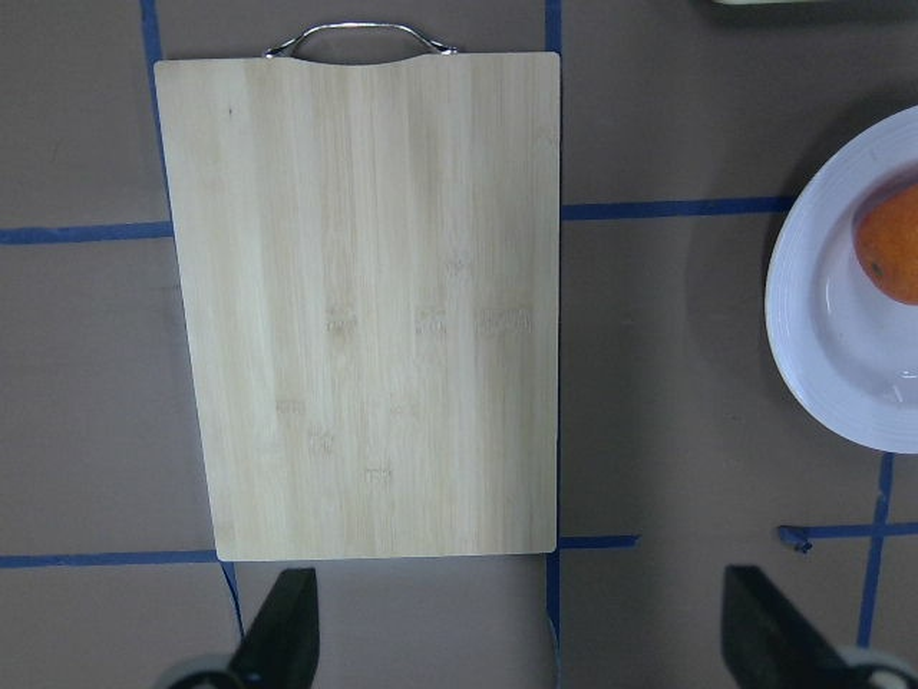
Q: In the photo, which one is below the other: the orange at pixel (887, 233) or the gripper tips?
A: In the photo, the gripper tips are below the orange at pixel (887, 233).
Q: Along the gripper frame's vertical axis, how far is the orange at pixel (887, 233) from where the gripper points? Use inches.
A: The up/down move of the end effector in its own frame that lines it up with the orange at pixel (887, 233) is 3.8in up.
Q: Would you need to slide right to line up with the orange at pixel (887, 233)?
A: yes
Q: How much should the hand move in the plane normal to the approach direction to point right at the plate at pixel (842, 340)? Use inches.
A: To center the plate at pixel (842, 340) on the tool axis, the gripper moves 9.2in right and 1.2in up.
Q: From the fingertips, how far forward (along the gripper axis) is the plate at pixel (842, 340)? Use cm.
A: The axial distance from the jaws to the plate at pixel (842, 340) is 28.0cm.
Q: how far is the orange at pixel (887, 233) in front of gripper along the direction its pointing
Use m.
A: The orange at pixel (887, 233) lies ahead of the gripper tips, along the gripper axis, by 0.245m.
